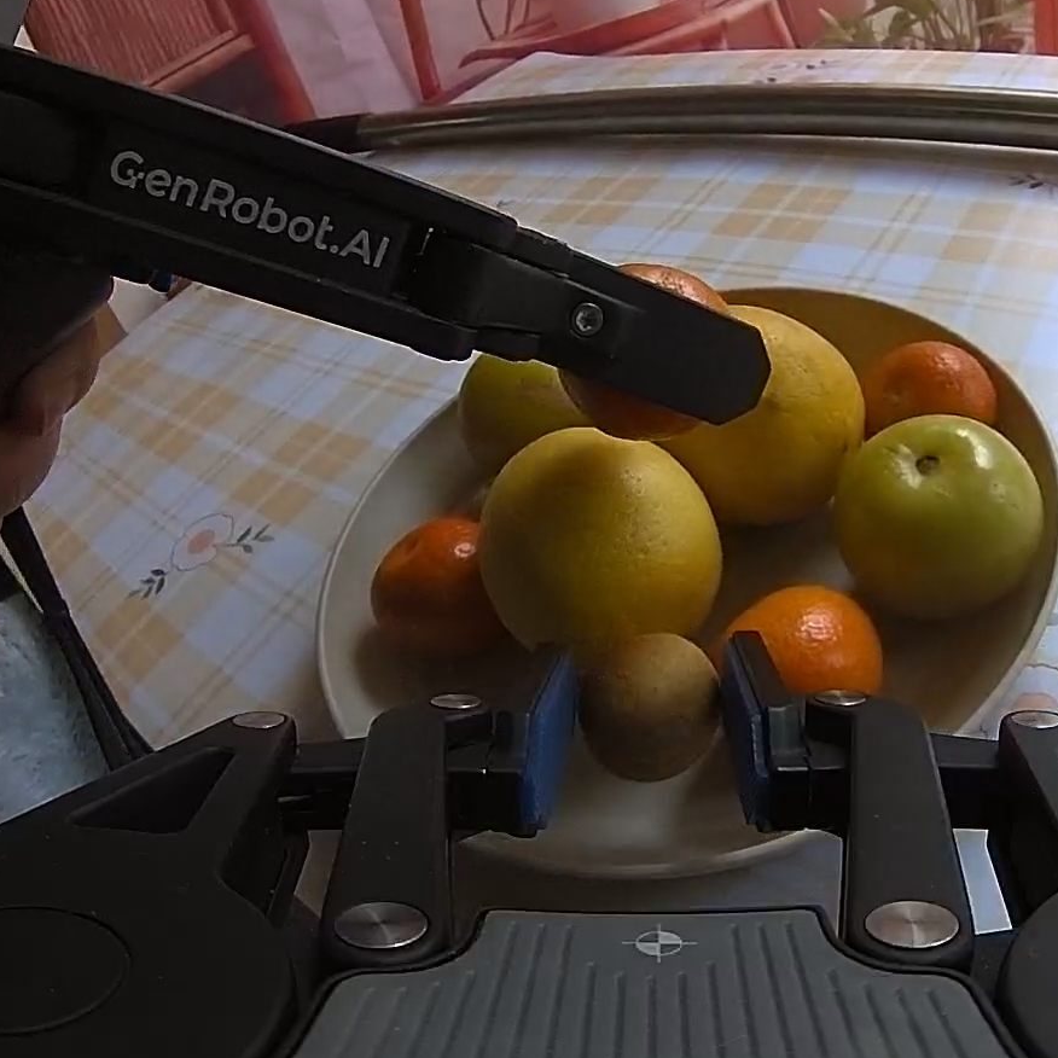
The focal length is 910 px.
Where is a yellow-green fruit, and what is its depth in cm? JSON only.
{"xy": [599, 534], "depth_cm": 18.2}
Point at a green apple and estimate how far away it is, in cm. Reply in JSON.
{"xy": [941, 512], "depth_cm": 18.3}
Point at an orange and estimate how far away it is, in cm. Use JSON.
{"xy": [820, 643], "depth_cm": 17.6}
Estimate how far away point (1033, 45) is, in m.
1.096
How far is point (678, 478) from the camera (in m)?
0.196
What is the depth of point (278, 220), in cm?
9.8
